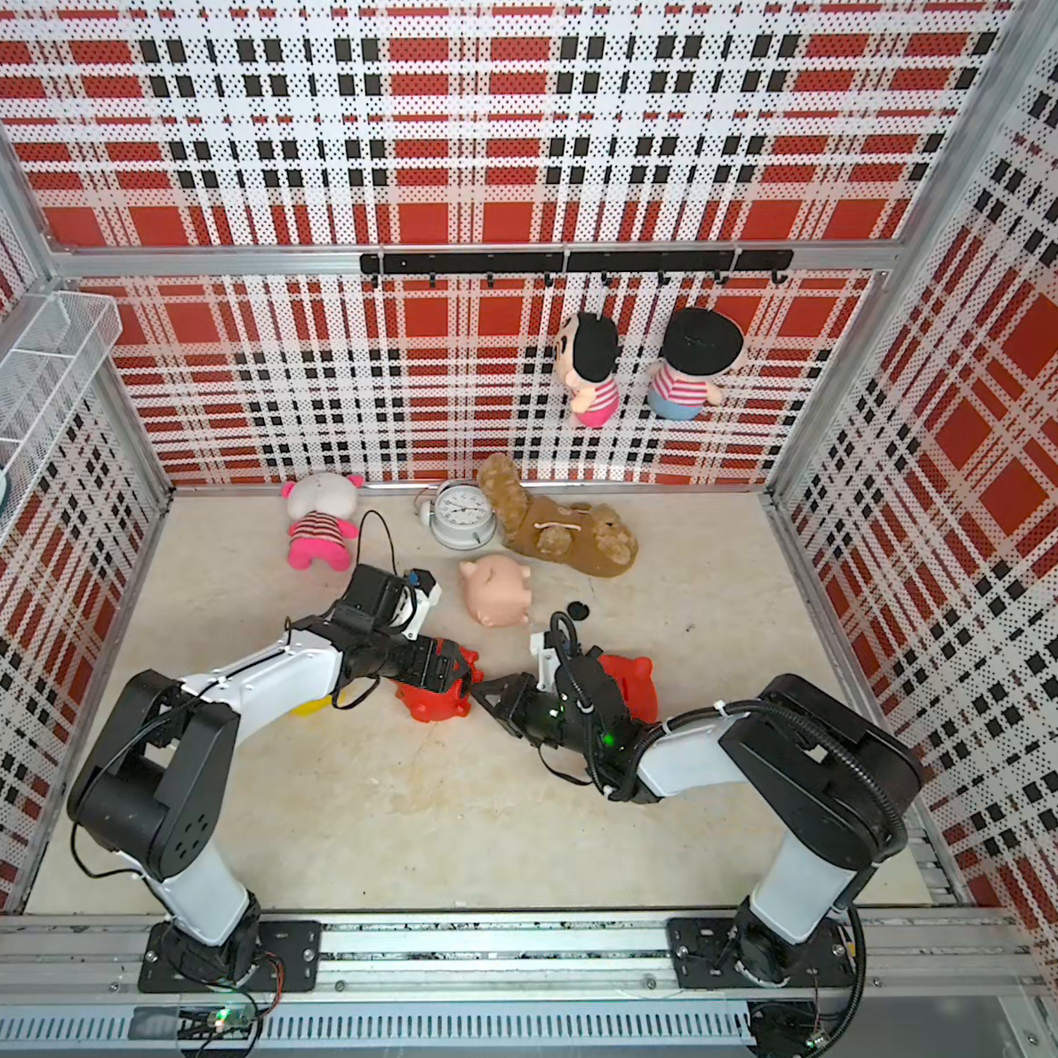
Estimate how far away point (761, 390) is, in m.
1.122
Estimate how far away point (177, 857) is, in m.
0.466
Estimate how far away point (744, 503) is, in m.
1.242
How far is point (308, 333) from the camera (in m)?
1.029
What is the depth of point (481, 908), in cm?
78.4
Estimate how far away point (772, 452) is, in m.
1.221
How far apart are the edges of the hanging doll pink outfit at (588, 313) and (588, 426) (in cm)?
16.6
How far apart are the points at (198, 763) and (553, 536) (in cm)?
66.4
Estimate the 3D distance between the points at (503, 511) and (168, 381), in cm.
60.4
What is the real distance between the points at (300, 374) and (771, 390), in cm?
80.3
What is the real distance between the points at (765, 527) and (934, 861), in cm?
57.1
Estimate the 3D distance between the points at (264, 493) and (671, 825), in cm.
91.2
